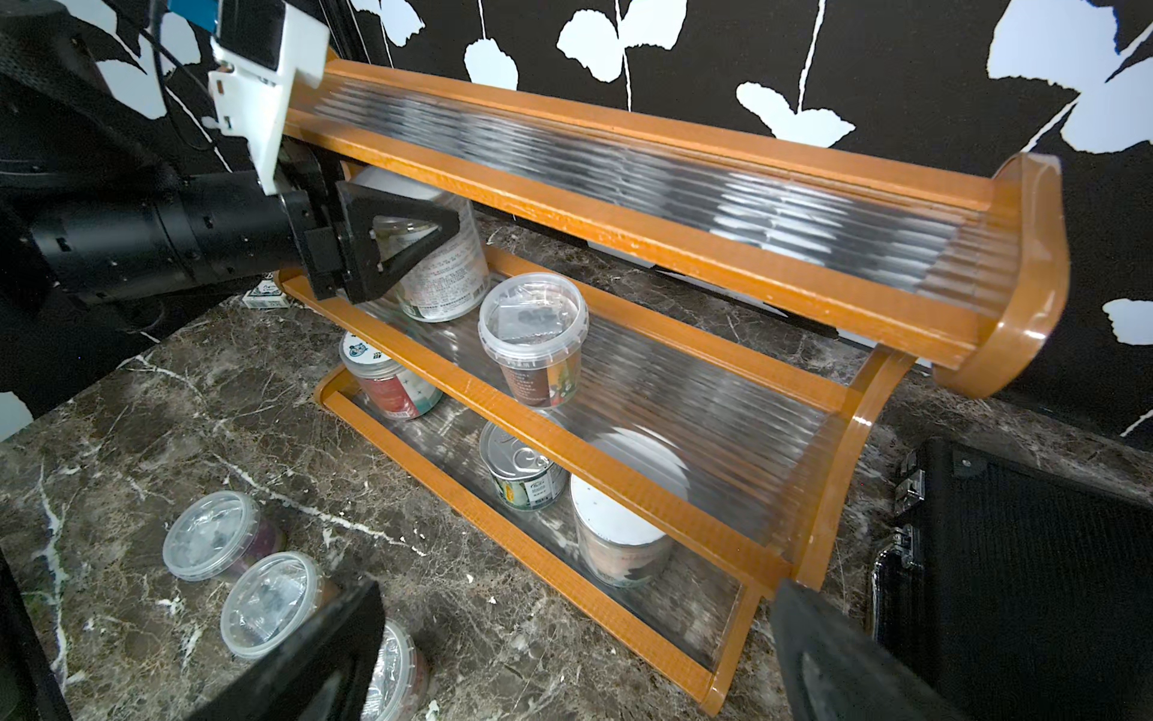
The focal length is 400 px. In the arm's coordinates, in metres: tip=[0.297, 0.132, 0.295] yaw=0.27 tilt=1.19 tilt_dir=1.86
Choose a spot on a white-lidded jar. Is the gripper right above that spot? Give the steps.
White-lidded jar: at (458, 270)
Spot straight below the gripper: (598, 709)
Gap right in the image ≈ -0.096 m
Gap up in the image ≈ 0.241 m
Image right, in the arm's axes = (cos(yaw), sin(yaw)) = (cos(0.27), sin(0.27)) = (0.964, 0.267)
Image up, in the arm's axes = (-sin(yaw), cos(yaw)) = (-0.267, 0.964)
Move = gap right × image right + gap up × image up = -0.096 × (0.964, 0.267) + 0.241 × (-0.267, 0.964) = (-0.157, 0.207) m
Target = tip + move = (0.297, 0.132) + (-0.157, 0.207) = (0.140, 0.339) m
Length of the move = √((-0.157)² + 0.207²) = 0.260 m
Lined up (within 0.02 m)? 0.260 ≥ 0.02, so no
